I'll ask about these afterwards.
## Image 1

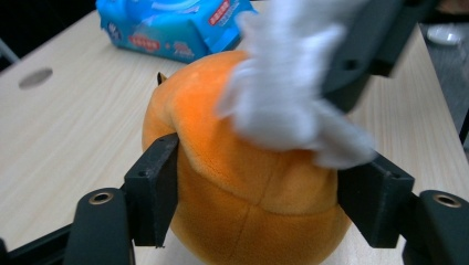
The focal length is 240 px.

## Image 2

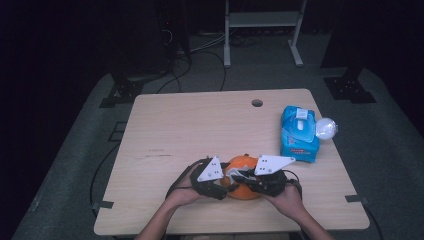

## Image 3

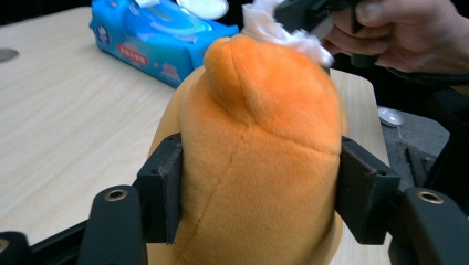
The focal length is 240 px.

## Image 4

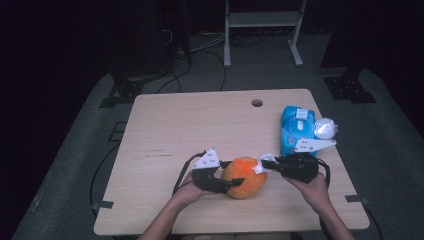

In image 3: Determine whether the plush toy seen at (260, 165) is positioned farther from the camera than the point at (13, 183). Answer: no
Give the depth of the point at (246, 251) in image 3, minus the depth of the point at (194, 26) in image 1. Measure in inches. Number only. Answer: -7.6
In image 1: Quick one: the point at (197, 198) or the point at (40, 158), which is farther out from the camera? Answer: point at (40, 158)
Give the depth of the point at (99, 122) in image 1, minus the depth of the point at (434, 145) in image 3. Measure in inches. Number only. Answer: -43.0
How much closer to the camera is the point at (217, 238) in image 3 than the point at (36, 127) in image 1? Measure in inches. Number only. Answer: 8.0
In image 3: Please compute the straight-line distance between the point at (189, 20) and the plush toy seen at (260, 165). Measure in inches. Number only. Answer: 13.0
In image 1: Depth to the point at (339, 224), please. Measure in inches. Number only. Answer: 3.4
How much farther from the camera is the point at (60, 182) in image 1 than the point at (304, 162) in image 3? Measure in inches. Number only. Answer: 5.8
